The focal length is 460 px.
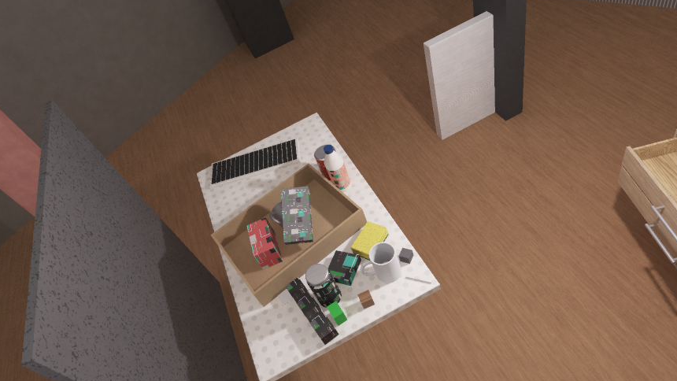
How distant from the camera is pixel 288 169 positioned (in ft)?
5.53

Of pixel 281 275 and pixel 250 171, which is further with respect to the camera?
pixel 250 171

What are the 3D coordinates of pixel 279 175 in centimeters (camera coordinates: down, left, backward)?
(-5.6, 21.5, -167.9)

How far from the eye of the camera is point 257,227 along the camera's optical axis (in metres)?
1.43

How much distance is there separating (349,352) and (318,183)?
0.75 metres

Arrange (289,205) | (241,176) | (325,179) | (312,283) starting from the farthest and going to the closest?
(241,176)
(325,179)
(289,205)
(312,283)

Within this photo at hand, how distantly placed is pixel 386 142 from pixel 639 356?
1537 millimetres

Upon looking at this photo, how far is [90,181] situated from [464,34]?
5.478ft

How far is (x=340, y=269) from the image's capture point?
4.298 feet

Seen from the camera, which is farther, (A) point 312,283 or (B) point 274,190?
(B) point 274,190

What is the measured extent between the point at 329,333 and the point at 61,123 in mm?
1045

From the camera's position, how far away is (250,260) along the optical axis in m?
1.46

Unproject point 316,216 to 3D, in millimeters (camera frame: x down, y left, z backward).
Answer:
(84, 71, -1501)

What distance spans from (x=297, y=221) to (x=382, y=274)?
309mm

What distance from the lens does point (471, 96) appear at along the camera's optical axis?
2391 millimetres

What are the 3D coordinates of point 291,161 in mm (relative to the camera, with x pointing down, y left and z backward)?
(-105, 172, -1688)

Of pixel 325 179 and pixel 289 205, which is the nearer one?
pixel 289 205

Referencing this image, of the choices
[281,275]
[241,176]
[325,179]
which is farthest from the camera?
[241,176]

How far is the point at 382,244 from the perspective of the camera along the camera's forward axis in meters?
1.25

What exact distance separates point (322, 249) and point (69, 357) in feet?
2.24

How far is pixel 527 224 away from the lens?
80.44 inches

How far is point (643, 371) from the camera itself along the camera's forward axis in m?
1.56

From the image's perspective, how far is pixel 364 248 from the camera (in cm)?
132.7
